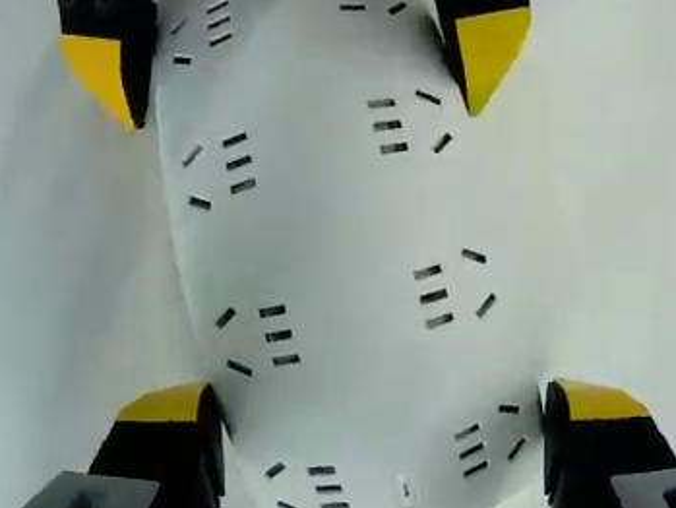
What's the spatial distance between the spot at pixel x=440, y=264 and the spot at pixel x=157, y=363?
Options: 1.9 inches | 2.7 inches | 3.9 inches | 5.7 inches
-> 3.9 inches
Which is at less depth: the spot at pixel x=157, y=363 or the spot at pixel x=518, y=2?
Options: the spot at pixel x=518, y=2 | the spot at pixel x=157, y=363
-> the spot at pixel x=518, y=2
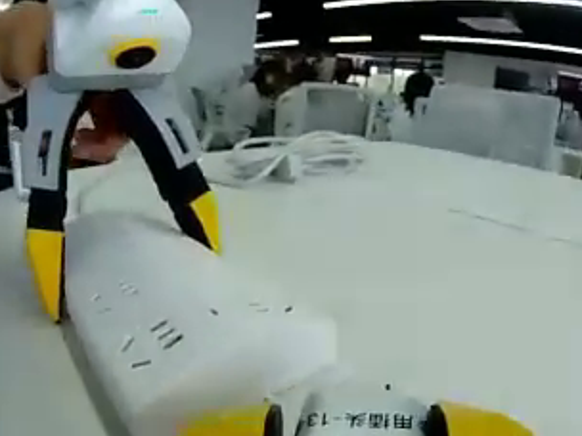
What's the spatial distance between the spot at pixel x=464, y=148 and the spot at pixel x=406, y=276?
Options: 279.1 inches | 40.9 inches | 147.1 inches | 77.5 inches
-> 40.9 inches
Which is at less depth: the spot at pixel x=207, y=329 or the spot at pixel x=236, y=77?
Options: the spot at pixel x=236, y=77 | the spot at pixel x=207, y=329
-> the spot at pixel x=207, y=329
